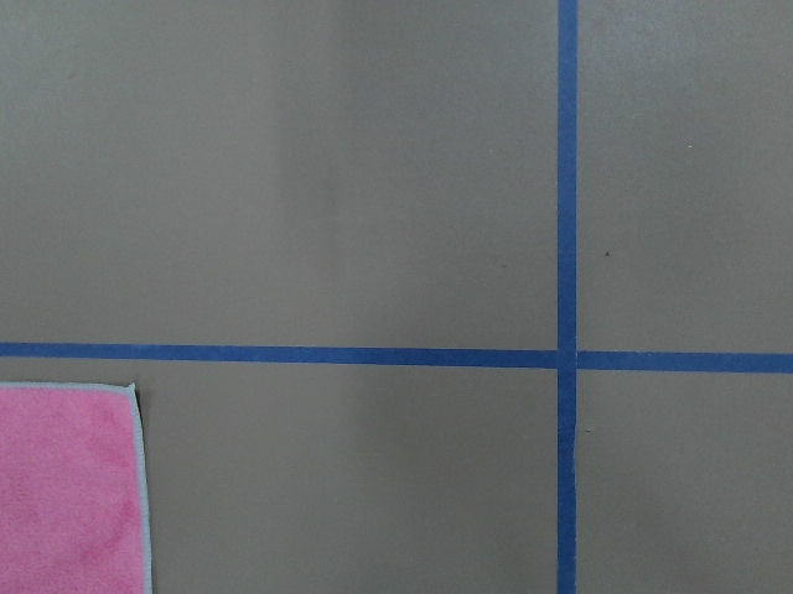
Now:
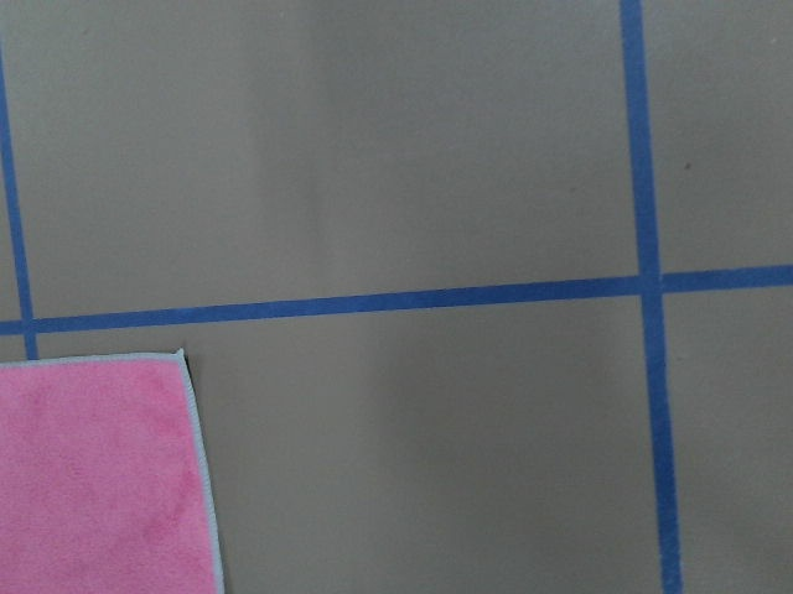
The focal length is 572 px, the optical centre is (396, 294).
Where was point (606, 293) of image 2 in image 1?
[528, 365]
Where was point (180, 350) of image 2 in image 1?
[131, 385]
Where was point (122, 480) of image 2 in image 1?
[65, 505]
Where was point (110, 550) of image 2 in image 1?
[48, 572]
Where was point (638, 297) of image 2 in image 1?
[556, 371]
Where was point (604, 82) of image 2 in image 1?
[537, 171]
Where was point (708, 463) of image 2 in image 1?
[611, 532]
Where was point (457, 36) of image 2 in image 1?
[409, 117]
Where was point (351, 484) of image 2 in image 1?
[282, 526]
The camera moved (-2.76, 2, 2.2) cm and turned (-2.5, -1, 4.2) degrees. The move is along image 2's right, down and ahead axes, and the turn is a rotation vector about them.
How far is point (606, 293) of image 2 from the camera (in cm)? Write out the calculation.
Same point in image 1: (528, 365)
Lens distortion: small
Corrected for the turn = (528, 365) rotated by (2.5, 1, -4.2) degrees = (542, 330)
Parallax in x = 542 - 606 = -64 px
Pixels from centre = 542 - 396 = 146 px
Depth = (focal length × move right - pixels from centre × move ahead) / parallax = (572 × (-2.76) - 146 × 2.2) / (-64) = (-1578.72 - 321.2) / (-64) = -1899.92 / (-64) = 29.7 cm
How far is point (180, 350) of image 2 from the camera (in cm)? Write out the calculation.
Same point in image 1: (131, 385)
Lens distortion: small
Corrected for the turn = (131, 385) rotated by (2.5, 1, -4.2) degrees = (151, 377)
Parallax in x = 151 - 180 = -29 px
Pixels from centre = 151 - 396 = -245 px
Depth = (focal length × move right - pixels from centre × move ahead) / parallax = (572 × (-2.76) - (-245) × 2.2) / (-29) = (-1578.72 - (-539)) / (-29) = -1039.72 / (-29) = 35.9 cm
